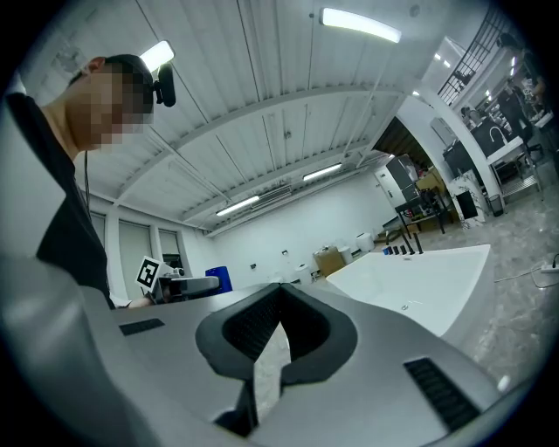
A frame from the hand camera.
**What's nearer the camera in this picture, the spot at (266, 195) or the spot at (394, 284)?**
spot at (394, 284)

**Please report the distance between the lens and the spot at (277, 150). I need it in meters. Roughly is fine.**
2.4

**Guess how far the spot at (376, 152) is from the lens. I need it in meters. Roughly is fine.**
3.8

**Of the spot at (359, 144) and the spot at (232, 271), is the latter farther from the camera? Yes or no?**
yes

